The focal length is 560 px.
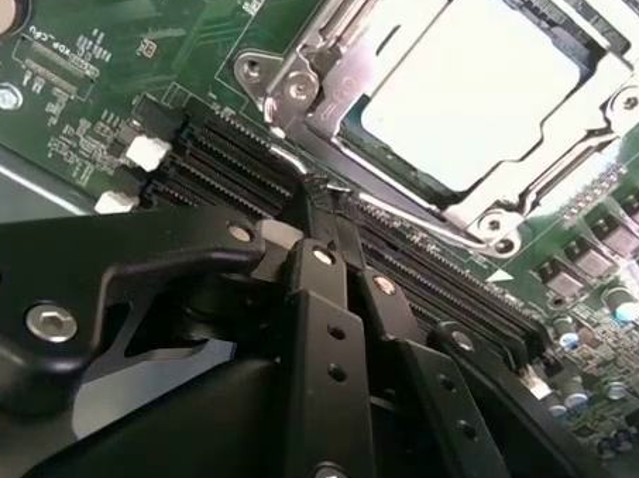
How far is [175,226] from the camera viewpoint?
0.101 meters

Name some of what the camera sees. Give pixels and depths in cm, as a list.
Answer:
- cpu cover (318, 31): 13.6 cm
- thin lever (408, 215): 17.0 cm

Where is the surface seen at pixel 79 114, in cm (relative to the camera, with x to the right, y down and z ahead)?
(-6.8, -3.5, 15.4)

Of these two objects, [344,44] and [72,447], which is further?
[344,44]

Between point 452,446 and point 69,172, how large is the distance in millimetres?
137

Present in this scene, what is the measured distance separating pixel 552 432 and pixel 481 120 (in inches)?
3.12

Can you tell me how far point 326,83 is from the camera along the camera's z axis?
143 millimetres

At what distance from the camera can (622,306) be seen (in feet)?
0.593

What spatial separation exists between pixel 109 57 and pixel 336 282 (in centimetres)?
8.8

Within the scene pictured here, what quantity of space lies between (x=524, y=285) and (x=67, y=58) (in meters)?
0.154

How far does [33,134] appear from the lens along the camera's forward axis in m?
0.158

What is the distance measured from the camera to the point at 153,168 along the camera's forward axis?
0.474 ft

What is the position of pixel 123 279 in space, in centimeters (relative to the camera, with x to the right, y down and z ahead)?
(-3.0, 0.6, 8.4)

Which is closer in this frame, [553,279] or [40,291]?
[40,291]

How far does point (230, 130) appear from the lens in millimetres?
154

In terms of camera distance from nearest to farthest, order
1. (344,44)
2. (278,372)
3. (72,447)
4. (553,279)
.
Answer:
(72,447) → (278,372) → (344,44) → (553,279)

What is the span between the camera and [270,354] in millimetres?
95

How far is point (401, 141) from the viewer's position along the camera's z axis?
15.0 centimetres
